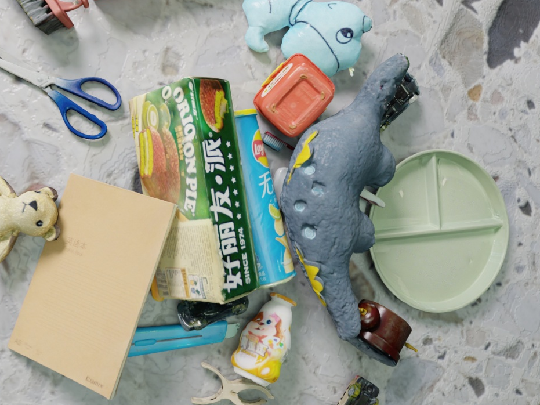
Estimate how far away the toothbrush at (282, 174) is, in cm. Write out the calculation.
Opposite edges: (275, 192), (384, 201)
Real span parallel to the image plane ≈ 14.3 cm
Span in the image = √((384 − 275)² + (201 − 192)²) = 109 px
Focal length ≈ 530 px
Depth = focal length × real span ÷ span in the image = 530 × 14.3 ÷ 109 = 69.5 cm
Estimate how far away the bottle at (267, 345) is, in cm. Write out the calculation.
Opposite edges: (284, 296), (249, 379)
Real span parallel to the image plane ≈ 11.3 cm
Span in the image = √((284 − 249)² + (379 − 296)²) = 90 px
Depth = focal length × real span ÷ span in the image = 530 × 11.3 ÷ 90 = 66.5 cm
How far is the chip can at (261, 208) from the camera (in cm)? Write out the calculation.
Opposite edges: (244, 110), (278, 285)
Real span parallel to the image plane ≈ 21.8 cm
Span in the image = √((278 − 244)² + (285 − 110)²) = 178 px
Depth = focal length × real span ÷ span in the image = 530 × 21.8 ÷ 178 = 64.9 cm
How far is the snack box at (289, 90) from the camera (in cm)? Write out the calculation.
Opposite edges: (319, 69), (269, 122)
Real span parallel to the image plane ≈ 8.9 cm
Span in the image = √((319 − 269)² + (122 − 69)²) = 73 px
Depth = focal length × real span ÷ span in the image = 530 × 8.9 ÷ 73 = 64.6 cm
